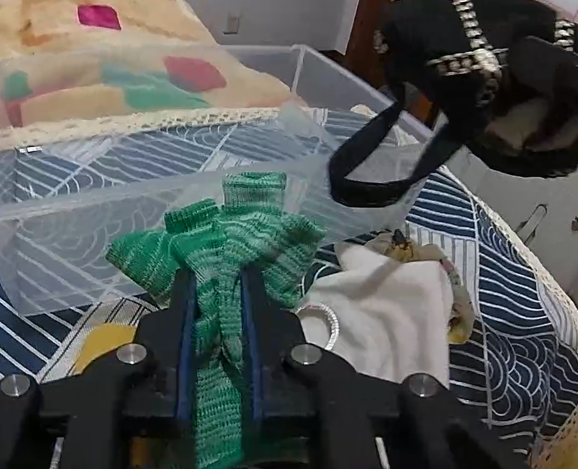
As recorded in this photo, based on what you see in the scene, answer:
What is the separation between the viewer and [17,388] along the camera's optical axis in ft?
0.195

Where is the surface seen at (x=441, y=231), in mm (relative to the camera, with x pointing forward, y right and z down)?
(287, 121, 0)

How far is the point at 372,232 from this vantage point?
0.262 meters

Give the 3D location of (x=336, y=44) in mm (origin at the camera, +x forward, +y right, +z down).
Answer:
(2284, 349, -1224)

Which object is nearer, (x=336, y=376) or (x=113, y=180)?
(x=336, y=376)

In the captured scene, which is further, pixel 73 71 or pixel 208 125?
pixel 208 125

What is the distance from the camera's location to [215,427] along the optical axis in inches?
4.00

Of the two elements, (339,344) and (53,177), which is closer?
(339,344)

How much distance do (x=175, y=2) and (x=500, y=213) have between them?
91.8 centimetres

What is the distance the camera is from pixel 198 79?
0.290 m

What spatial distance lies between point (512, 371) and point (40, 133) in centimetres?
38.5

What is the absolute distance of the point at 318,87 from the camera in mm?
304

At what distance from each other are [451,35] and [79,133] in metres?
0.267

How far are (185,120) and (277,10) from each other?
184.2 centimetres

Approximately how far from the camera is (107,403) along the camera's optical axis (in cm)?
6.2

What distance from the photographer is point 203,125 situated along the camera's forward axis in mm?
308

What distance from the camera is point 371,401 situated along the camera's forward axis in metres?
0.076

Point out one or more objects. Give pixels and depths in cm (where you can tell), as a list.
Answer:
- green knit glove [221,256]: 11.9 cm
- clear plastic bin [121,182]
- white cloth [382,312]: 15.4 cm
